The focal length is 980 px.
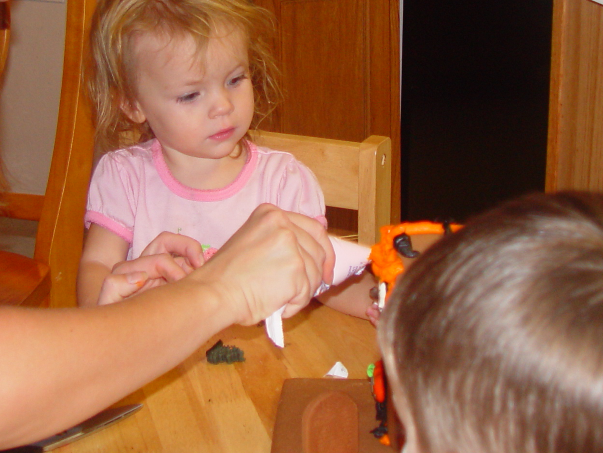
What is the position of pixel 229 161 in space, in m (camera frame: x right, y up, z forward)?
(-0.11, 0.09, 1.43)

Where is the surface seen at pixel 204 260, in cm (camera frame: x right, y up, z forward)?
(-11, -4, 114)

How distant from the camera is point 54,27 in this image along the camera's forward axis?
2.88 m

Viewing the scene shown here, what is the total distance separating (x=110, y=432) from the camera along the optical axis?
816mm

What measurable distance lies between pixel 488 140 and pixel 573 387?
2067 mm

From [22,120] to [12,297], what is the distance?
1582 millimetres

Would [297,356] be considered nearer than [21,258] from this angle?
Yes

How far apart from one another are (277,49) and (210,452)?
1.62m

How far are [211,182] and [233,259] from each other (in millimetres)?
634

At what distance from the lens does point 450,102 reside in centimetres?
245

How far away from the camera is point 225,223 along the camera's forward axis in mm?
1417

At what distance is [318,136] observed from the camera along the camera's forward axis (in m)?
2.41

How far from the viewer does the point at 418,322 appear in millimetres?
561

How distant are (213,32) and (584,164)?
0.52 m

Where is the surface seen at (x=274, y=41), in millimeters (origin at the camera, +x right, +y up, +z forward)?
(-63, 435, 2277)

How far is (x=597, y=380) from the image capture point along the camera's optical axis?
50 centimetres

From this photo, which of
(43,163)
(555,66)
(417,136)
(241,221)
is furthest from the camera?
(43,163)

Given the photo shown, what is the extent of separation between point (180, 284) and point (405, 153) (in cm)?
178

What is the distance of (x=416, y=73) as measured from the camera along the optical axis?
95.1 inches

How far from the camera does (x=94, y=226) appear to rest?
1427mm

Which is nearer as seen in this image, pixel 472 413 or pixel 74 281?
pixel 472 413

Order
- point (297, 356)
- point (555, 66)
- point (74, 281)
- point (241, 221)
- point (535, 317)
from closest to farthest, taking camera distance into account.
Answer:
point (535, 317)
point (297, 356)
point (555, 66)
point (241, 221)
point (74, 281)
